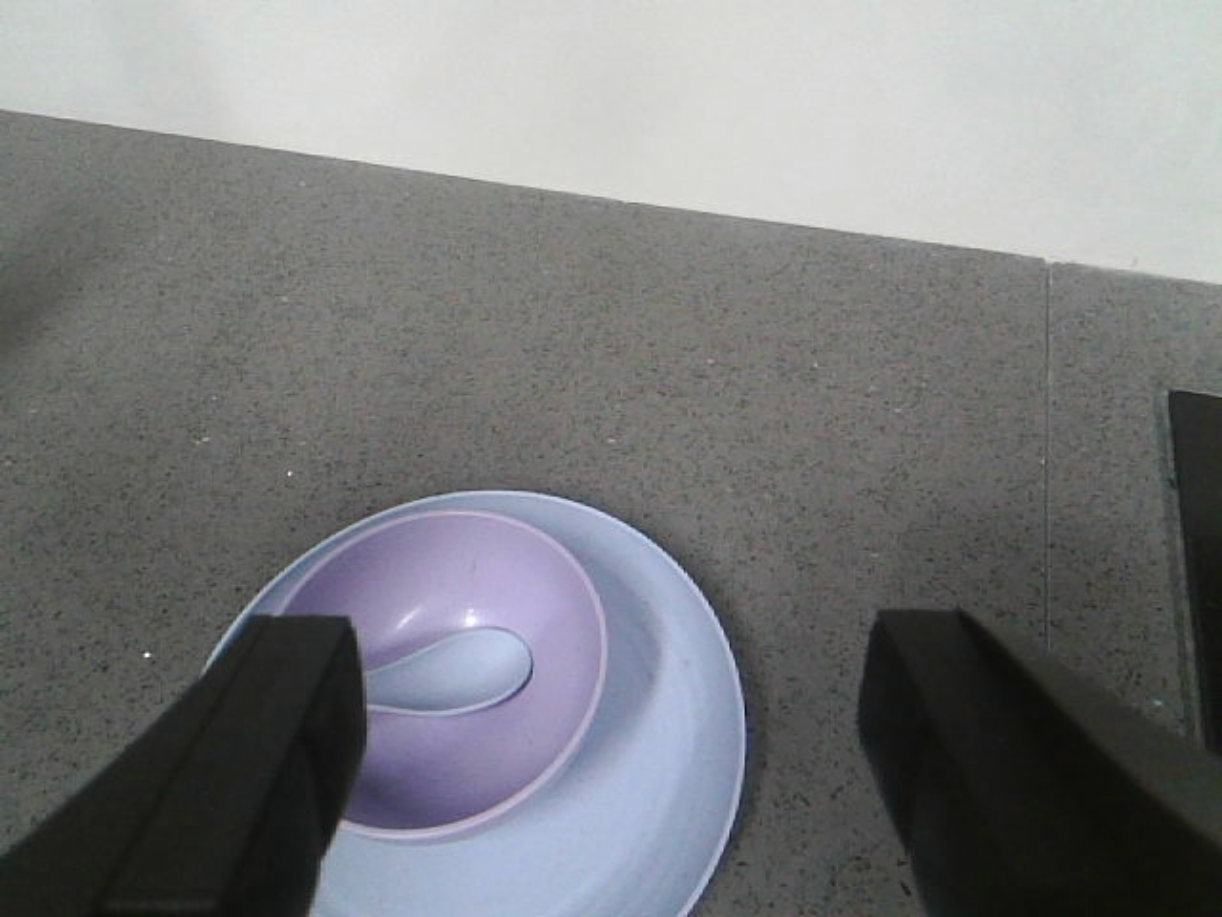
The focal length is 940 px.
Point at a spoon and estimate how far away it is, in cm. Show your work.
Location: (472, 669)
Edges: (436, 642), (459, 711)
Apparent size = √((459 − 436)² + (711 − 642)²) = 73 px
Physical size ≈ 3.1 cm
Distance from the camera = focal length × physical size / apparent size = 940 × 3.1 / 73 = 39.9 cm
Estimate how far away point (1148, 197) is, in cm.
54.4
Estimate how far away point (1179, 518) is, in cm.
45.7
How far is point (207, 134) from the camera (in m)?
0.73
